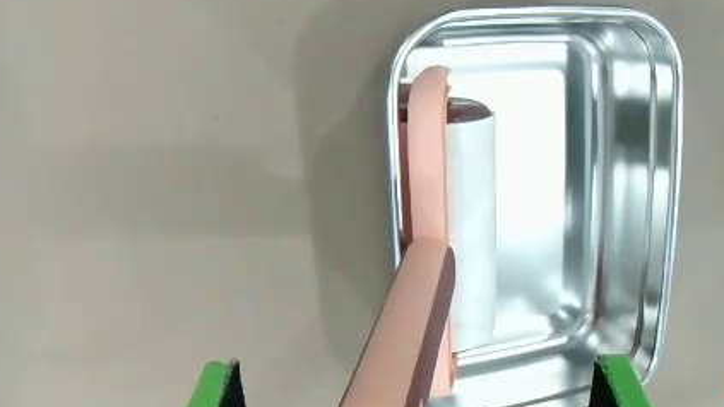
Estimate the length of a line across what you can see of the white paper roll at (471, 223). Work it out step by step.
True span: about 10.4 cm
Edges: (471, 101), (471, 348)
Span in the image = 348 - 101 = 247 px
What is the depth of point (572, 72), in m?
0.290
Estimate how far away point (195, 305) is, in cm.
27.5
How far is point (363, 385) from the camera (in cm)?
14.1
